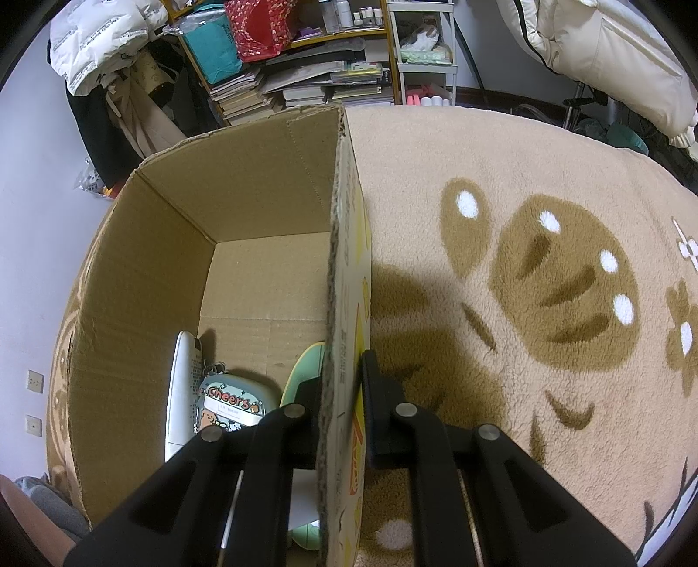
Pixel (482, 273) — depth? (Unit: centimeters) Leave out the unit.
17.3
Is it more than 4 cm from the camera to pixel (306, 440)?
yes
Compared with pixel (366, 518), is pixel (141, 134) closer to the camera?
no
